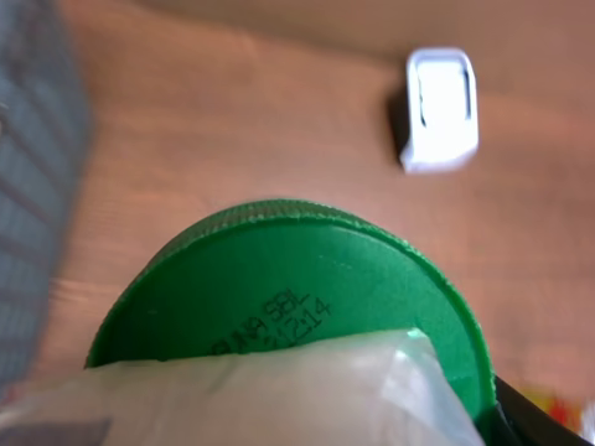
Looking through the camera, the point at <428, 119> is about 50.1 centimetres away.
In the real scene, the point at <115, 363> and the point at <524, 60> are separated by 63.7 centimetres, point to point.
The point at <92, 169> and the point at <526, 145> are 60.9 centimetres apart.
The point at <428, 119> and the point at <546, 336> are 32.2 centimetres apart.
